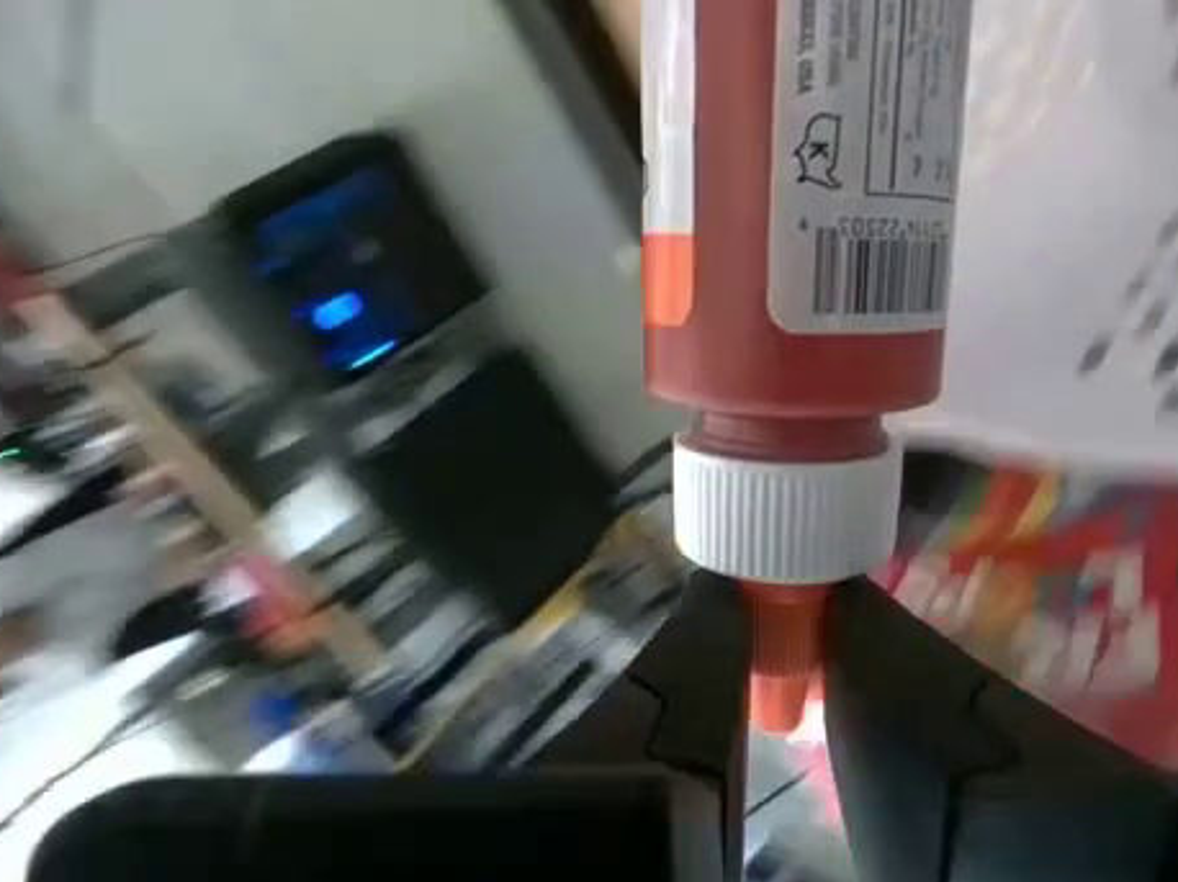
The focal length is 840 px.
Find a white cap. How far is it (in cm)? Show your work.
Location: (780, 523)
Edges: (674, 511), (895, 513)
Apparent size = sqrt((895 - 674)^2 + (513 - 511)^2) = 221 px
True size ≈ 2.5 cm
Depth = focal length * true size / apparent size = 840 * 2.5 / 221 = 9.5 cm
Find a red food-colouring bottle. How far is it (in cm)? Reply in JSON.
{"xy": [801, 88], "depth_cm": 7.0}
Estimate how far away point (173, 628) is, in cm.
256.2
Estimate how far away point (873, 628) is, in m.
0.09
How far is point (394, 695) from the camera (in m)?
2.66
